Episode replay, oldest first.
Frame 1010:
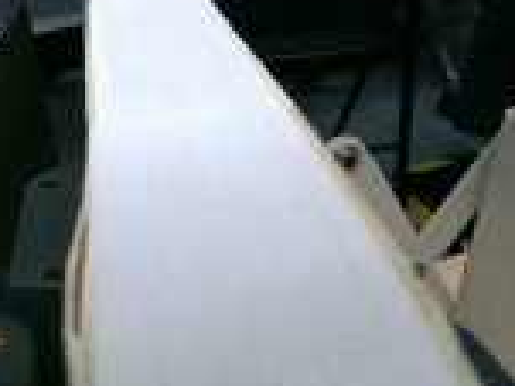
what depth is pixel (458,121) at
approximately 154 centimeters
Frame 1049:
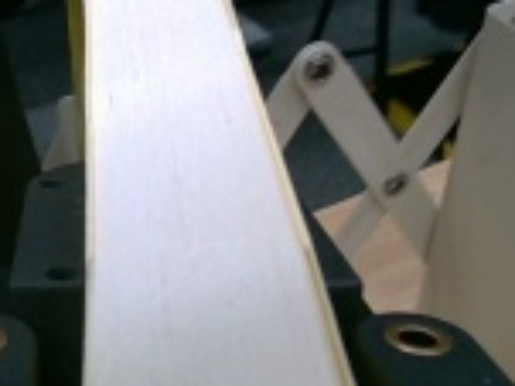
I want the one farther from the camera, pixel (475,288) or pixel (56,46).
pixel (56,46)
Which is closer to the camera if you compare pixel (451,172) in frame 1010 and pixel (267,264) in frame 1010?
pixel (267,264) in frame 1010
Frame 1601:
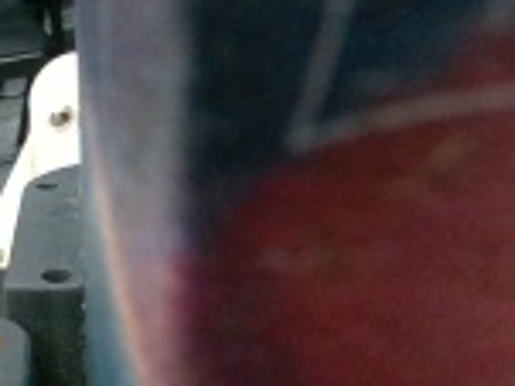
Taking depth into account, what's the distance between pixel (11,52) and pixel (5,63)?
approximately 2 centimeters
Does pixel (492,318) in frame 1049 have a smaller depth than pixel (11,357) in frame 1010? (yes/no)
no
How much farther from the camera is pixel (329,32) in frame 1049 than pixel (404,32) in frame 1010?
37 centimeters
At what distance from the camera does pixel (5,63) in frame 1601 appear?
approximately 123 centimeters
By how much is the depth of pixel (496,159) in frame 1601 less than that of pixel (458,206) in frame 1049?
21 centimeters
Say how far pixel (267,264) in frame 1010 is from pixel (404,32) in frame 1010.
approximately 133 centimeters
